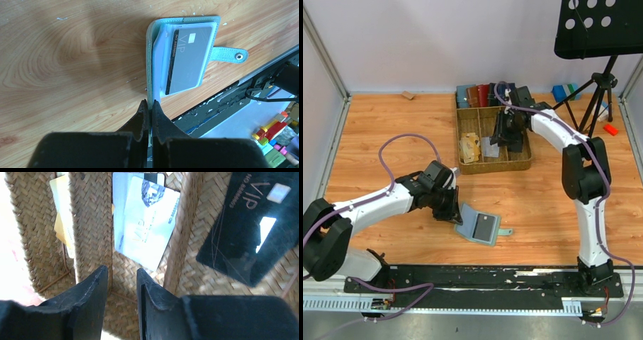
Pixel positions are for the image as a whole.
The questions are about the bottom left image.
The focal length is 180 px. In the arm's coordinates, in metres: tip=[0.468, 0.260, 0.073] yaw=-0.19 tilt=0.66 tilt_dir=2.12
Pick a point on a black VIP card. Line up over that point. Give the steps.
Black VIP card: at (253, 219)
Going straight down, the gripper lands at: (145, 248)
Offset right in the picture ≈ 0.089 m
Offset up in the picture ≈ 0.041 m
Picture right, in the arm's axes = (cos(yaw), sin(yaw)) = (cos(-0.19), sin(-0.19)) = (0.982, -0.189)
Picture up, in the arm's axes = (-sin(yaw), cos(yaw)) = (0.189, 0.982)
Move = offset right · picture right + offset up · picture up = 0.089 · (0.982, -0.189) + 0.041 · (0.189, 0.982) = (0.095, 0.023) m
New position = tip + move = (0.468, 0.260) + (0.095, 0.023) = (0.563, 0.283) m
Distance to move = √(0.095² + 0.023²) = 0.098 m
Lined up to begin with (within 0.02 m)? 0.098 ≥ 0.02, so no
